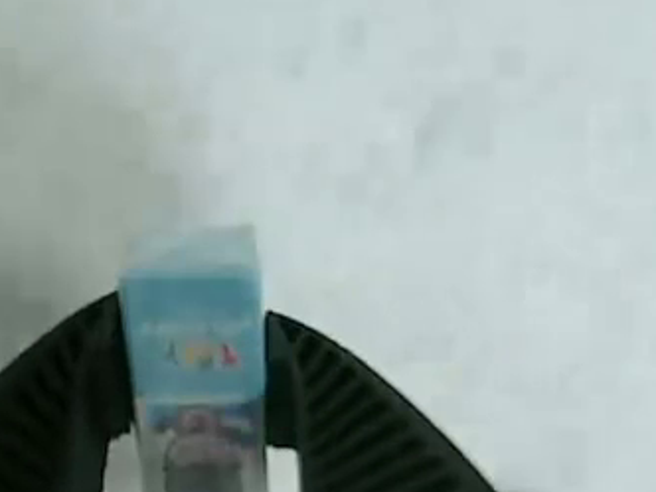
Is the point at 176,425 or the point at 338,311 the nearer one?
The point at 176,425 is the nearer one.
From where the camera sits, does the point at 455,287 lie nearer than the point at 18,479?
No.
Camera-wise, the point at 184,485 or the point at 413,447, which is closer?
That would be the point at 413,447.
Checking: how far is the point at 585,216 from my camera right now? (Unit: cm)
It's roughly 18.1cm from the lens.
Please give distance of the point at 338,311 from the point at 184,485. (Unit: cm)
It's about 5.1cm.
